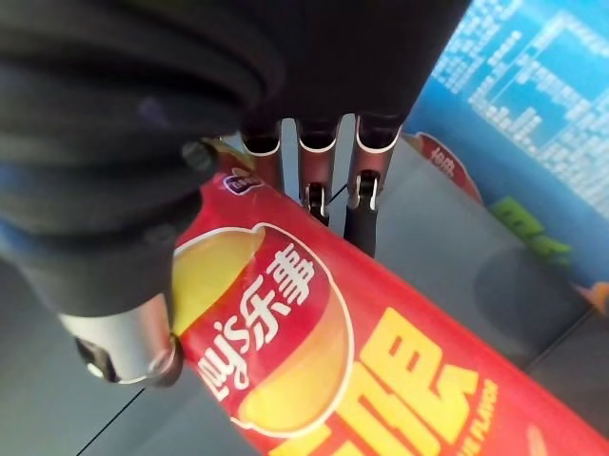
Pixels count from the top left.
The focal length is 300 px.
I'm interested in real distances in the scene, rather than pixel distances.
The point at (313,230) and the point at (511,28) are 127 mm apart.
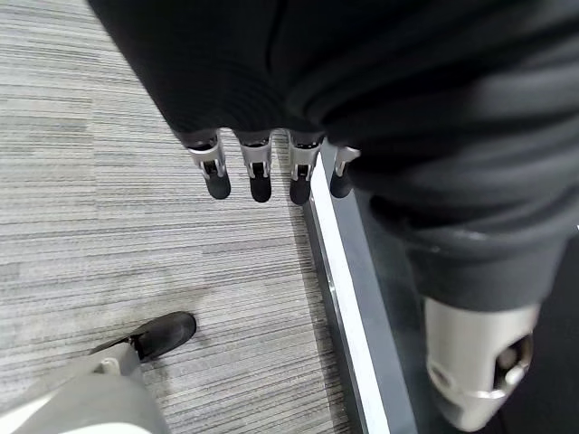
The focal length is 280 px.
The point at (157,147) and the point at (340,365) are 633 mm apart.
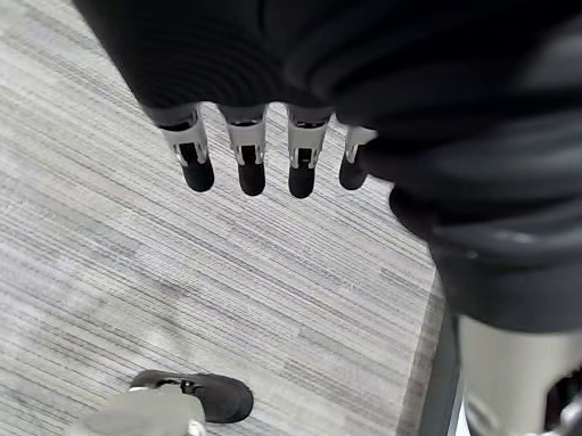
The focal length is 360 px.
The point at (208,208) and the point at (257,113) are 563 mm apart.
